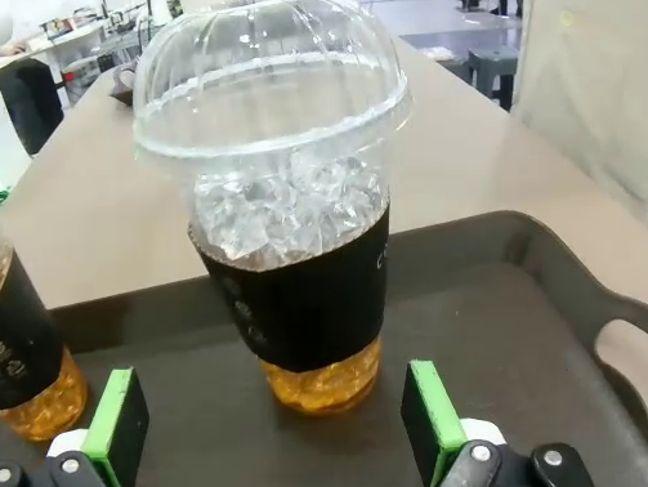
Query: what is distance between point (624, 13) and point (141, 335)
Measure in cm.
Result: about 47.1 cm
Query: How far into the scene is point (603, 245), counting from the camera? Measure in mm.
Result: about 286 mm
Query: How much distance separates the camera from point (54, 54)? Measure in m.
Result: about 2.043 m
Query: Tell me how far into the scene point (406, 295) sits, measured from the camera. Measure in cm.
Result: about 27.4 cm
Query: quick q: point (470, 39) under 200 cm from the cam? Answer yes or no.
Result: no
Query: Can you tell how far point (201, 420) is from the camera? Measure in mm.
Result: about 223 mm
